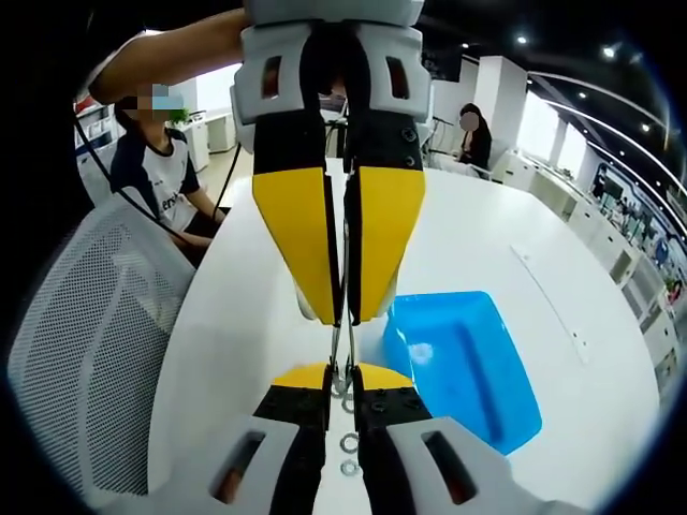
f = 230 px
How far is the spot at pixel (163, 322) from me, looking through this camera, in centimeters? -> 21.0 cm
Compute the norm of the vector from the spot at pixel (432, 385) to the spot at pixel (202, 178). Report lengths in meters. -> 3.131 m
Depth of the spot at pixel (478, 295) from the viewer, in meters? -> 0.213 m
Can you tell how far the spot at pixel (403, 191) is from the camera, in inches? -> 2.5 in
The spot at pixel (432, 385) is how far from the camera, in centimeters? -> 18.4 cm
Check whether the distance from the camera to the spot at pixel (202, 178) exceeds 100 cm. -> yes
